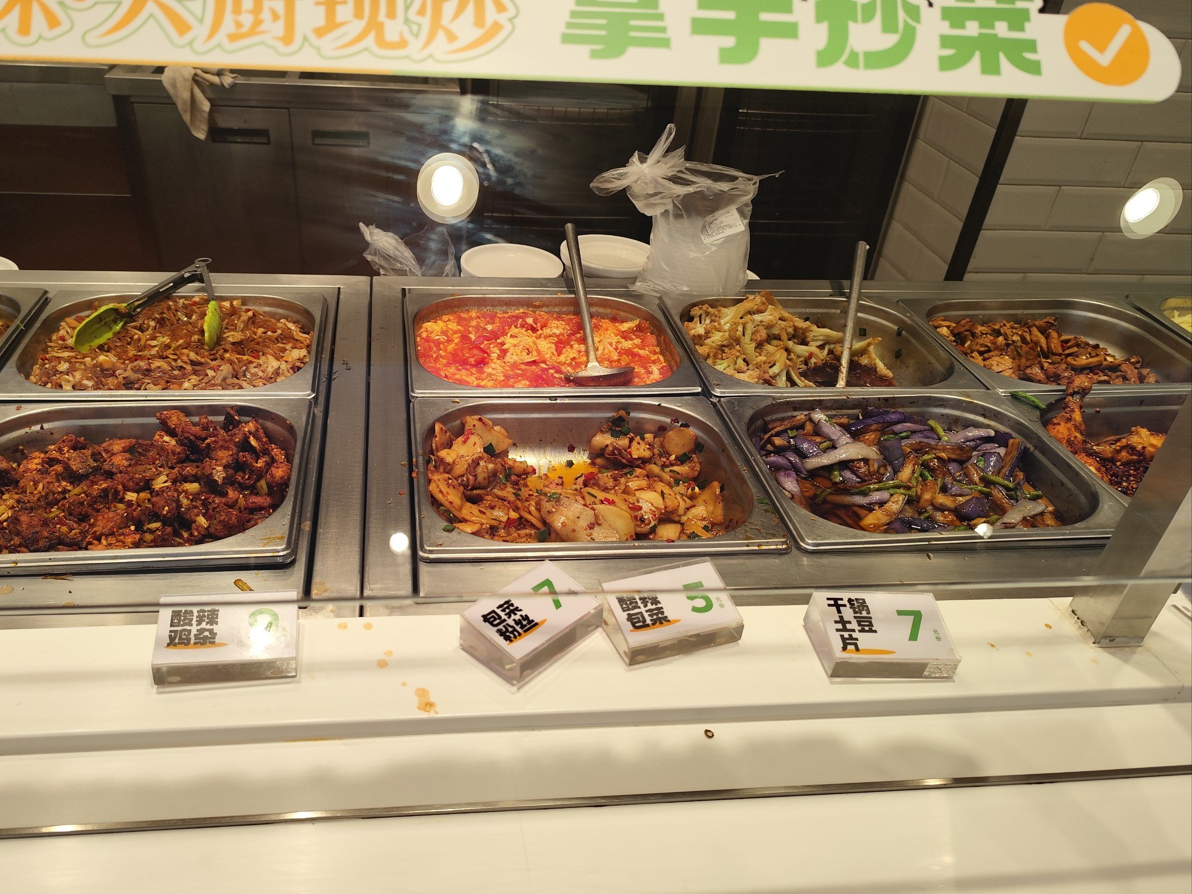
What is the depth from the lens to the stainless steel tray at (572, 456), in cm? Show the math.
Opposite edges: (416, 508), (771, 506)
True span across the view ≈ 35.1 cm
Span in pixels = sqrt((771 - 416)^2 + (508 - 506)^2) = 355 px
Focal length ≈ 890 px
Depth = focal length * true span / span in pixels = 890 * 35.1 / 355 = 88.0 cm
